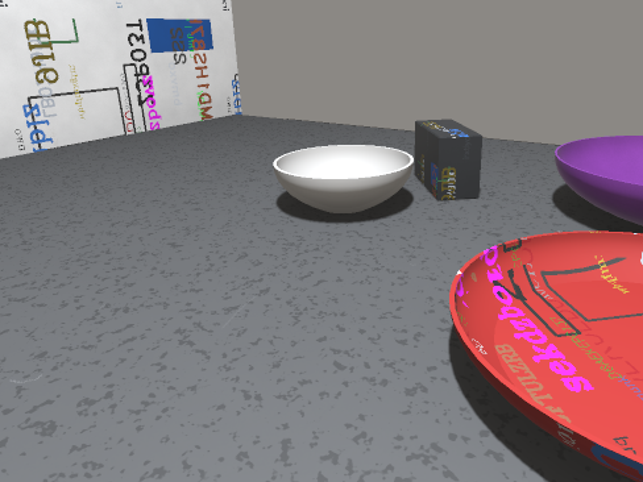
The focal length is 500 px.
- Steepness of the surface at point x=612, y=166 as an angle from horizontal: 40°
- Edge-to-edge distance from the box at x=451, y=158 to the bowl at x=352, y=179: 1.6 cm
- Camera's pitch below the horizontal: 23°
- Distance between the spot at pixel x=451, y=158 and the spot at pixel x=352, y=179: 8.0 cm
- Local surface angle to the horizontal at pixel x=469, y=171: 90°
